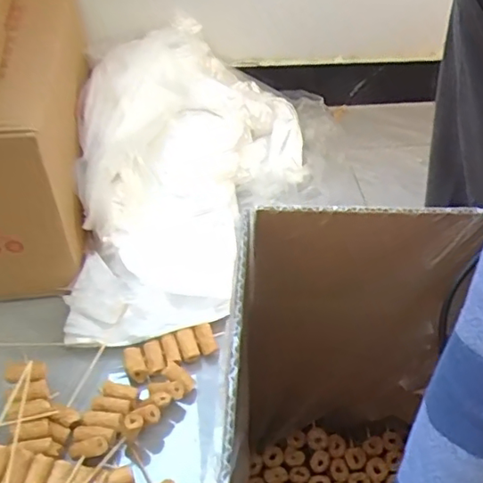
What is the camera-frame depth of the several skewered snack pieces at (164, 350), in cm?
64.1
